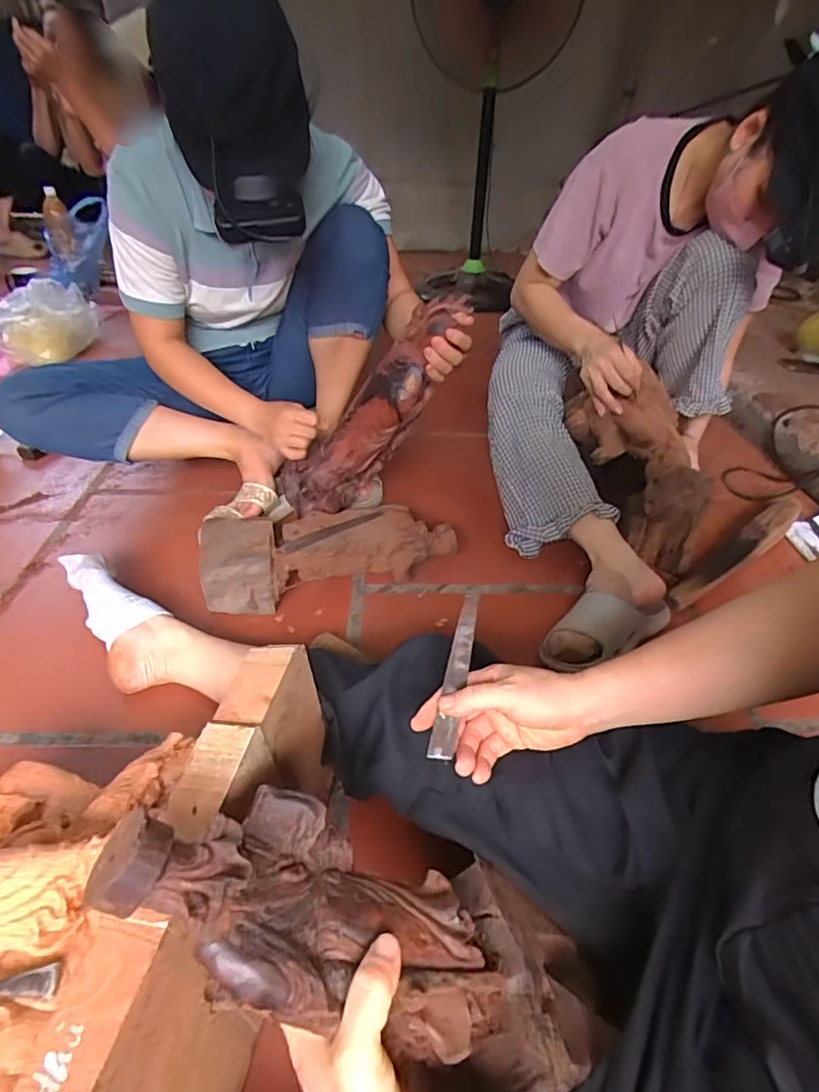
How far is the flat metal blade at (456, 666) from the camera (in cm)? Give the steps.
Edges: (473, 593), (439, 760)
True size ~ 14.5 cm
Size in pixels = sqrt((473 - 439)**2 + (760 - 593)**2) = 170 px
Focal length ~ 550 px
Depth = focal length * true size / size in pixels = 550 * 14.5 / 170 = 46.9 cm
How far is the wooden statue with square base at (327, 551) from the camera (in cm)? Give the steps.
Edges: (198, 571), (455, 549)
True size ~ 39.6 cm
Size in pixels = sqrt((455 - 198)**2 + (571 - 549)**2) = 258 px
Depth = focal length * true size / size in pixels = 550 * 39.6 / 258 = 84.4 cm
